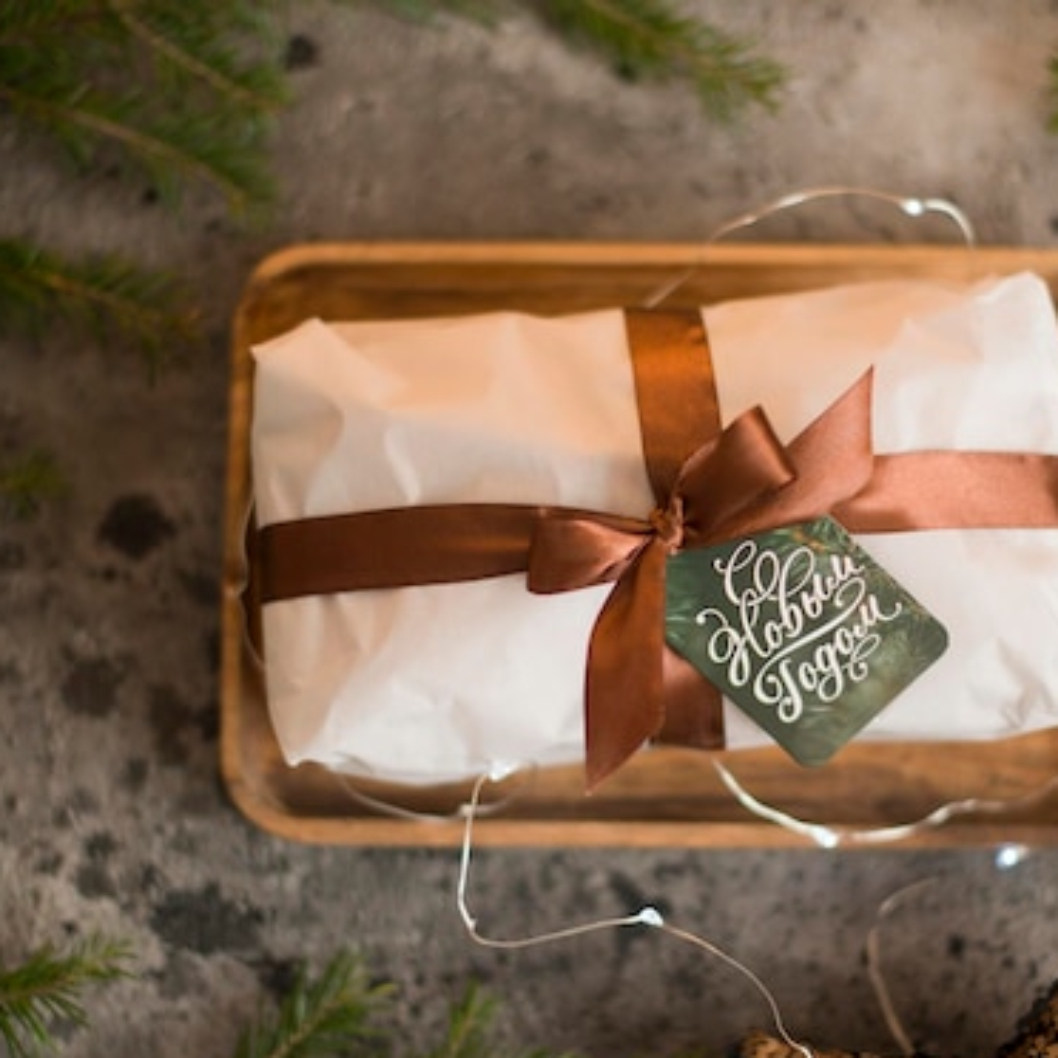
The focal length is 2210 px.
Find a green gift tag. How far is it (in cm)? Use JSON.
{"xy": [800, 632], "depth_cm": 66.8}
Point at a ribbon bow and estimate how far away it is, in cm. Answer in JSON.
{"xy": [686, 521], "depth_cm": 66.3}
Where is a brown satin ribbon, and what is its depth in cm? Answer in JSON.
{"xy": [684, 516], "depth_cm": 66.3}
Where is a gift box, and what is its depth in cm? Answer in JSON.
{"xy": [587, 450], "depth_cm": 66.7}
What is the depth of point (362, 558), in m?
0.673
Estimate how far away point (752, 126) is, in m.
0.778
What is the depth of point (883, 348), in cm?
68.2
